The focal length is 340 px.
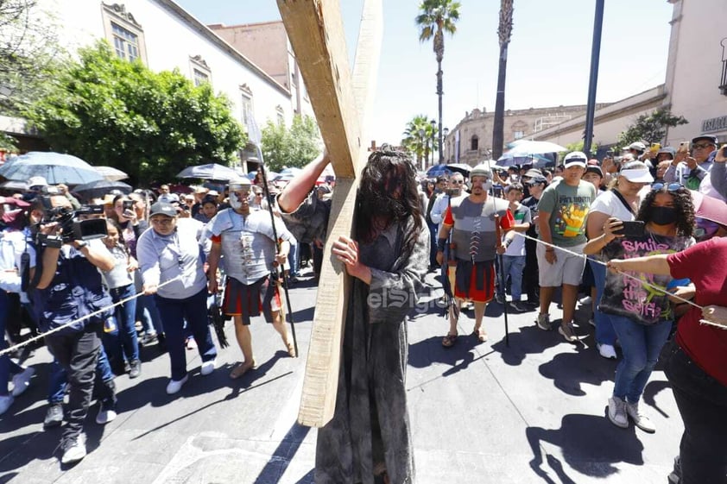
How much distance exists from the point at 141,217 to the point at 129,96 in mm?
9360

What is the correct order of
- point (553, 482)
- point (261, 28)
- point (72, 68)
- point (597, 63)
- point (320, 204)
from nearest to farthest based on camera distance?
point (320, 204) → point (553, 482) → point (597, 63) → point (72, 68) → point (261, 28)

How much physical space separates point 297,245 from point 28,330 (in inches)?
175

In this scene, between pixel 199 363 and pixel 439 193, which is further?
pixel 439 193

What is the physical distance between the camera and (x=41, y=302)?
8.48ft

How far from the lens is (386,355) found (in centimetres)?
181

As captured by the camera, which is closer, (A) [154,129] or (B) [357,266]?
(B) [357,266]

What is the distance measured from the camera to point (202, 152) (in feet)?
43.7

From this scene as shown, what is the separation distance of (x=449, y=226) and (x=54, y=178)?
21.9 feet

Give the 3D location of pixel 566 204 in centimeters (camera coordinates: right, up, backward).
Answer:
(241, 44, -402)

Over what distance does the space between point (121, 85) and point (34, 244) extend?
11841 millimetres

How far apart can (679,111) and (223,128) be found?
21.4 metres

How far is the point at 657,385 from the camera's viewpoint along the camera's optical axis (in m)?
3.21

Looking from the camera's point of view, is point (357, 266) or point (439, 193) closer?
point (357, 266)

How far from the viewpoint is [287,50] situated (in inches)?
1211

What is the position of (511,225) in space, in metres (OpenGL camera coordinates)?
(1.76, 0.19, -4.04)

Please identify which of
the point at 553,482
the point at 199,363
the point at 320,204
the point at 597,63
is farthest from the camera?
the point at 597,63

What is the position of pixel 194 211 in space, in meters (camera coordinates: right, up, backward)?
(-3.74, 0.67, -7.52)

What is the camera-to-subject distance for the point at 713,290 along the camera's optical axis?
5.23 ft

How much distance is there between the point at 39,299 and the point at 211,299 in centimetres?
243

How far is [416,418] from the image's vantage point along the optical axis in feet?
9.18

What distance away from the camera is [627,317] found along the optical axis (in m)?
2.54

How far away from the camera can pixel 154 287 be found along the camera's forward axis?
10.4ft
